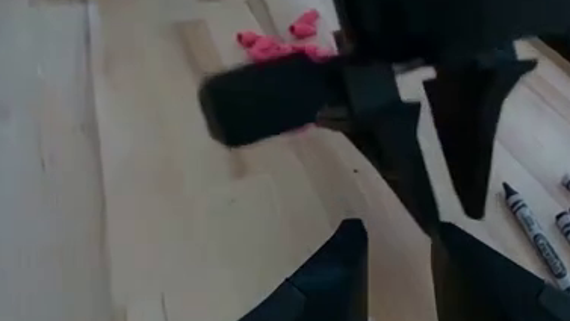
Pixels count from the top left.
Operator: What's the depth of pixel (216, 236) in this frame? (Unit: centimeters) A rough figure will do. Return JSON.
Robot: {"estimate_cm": 27}
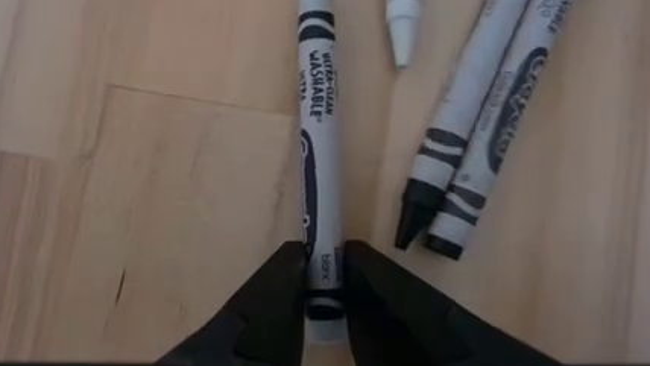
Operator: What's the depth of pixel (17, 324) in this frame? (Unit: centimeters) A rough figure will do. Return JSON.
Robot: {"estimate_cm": 10}
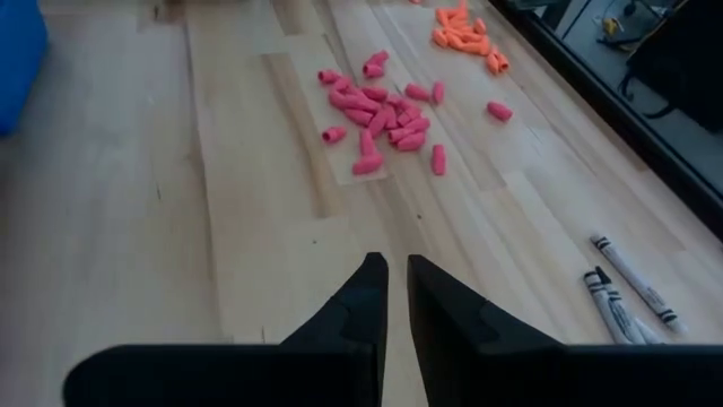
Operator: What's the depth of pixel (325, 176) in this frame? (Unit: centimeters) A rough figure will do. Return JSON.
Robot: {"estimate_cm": 28}
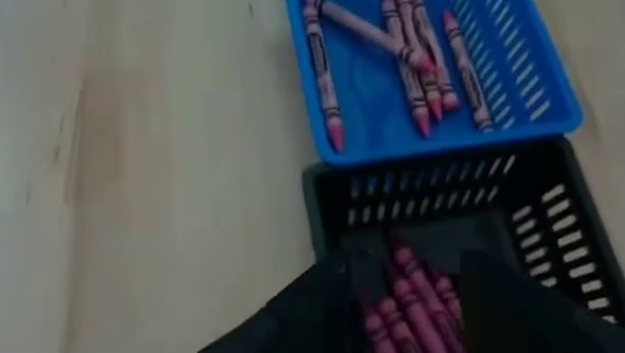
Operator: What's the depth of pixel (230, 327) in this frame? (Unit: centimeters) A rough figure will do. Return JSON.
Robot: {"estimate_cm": 20}
